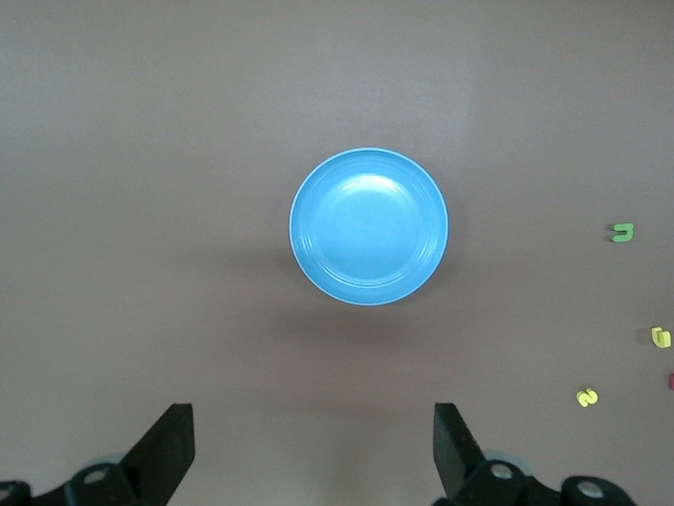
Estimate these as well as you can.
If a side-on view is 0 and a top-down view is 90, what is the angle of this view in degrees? 79
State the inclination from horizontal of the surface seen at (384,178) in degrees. 6
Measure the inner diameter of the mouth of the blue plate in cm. 18
